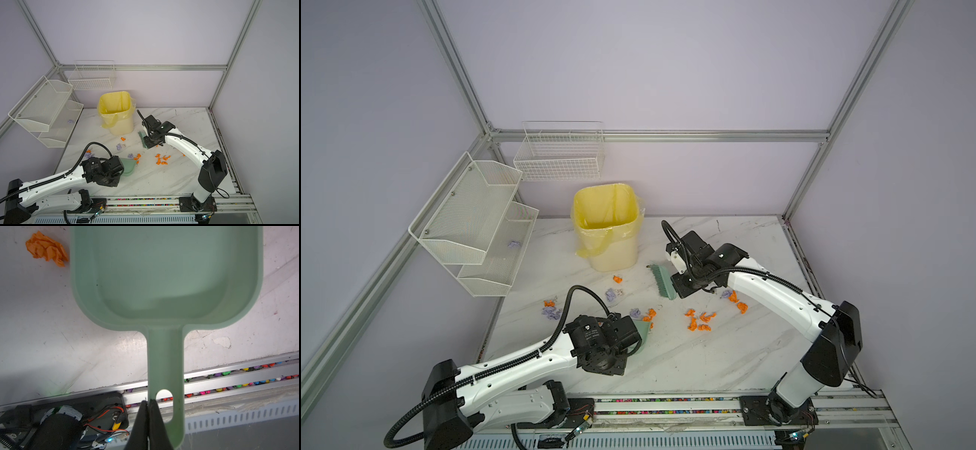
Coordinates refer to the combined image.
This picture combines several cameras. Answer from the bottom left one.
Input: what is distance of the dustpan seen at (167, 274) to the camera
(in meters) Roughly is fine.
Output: The dustpan seen at (167, 274) sits about 0.12 meters away.
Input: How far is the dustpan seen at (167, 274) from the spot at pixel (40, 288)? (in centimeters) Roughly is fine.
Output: Looks like 15 centimeters.
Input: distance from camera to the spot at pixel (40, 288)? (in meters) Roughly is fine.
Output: Its depth is about 0.15 meters.
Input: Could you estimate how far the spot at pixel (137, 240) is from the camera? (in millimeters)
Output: The camera is 112 millimeters from the spot at pixel (137, 240).
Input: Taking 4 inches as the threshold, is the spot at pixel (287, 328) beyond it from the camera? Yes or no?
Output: yes
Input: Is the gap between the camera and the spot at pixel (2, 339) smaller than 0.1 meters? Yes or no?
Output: no
